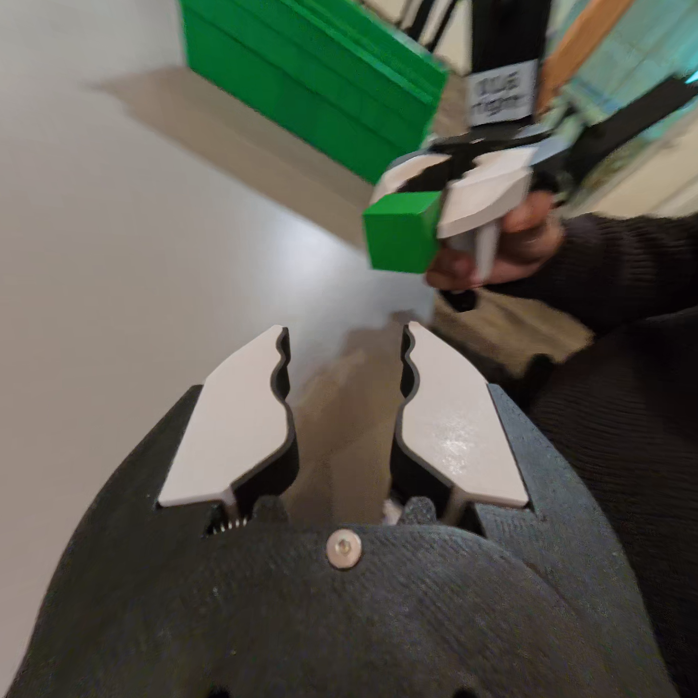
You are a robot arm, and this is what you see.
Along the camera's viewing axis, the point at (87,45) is 28.1 cm out.
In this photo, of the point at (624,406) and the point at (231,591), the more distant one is the point at (624,406).
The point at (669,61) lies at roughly 345.3 cm from the camera.
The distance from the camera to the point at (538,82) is 18.3 cm.
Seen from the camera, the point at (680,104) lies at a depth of 127.8 cm.
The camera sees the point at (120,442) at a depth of 14.0 cm.
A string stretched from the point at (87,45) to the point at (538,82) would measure 40.3 cm.
